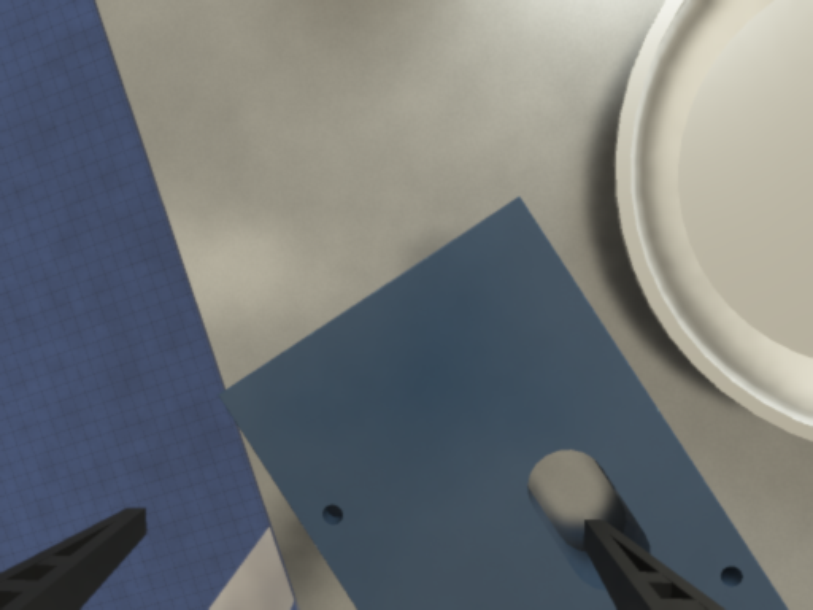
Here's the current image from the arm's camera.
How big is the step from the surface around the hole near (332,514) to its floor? 0.5 cm.
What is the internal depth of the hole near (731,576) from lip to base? 0.6 cm.
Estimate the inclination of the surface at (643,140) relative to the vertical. 58°.
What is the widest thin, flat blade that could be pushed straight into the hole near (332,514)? 0.6 cm.
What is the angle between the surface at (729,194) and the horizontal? 0°.
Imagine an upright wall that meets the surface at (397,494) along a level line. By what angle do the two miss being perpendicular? 0°.
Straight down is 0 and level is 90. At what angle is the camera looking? 6°.
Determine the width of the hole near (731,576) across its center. 0.6 cm.
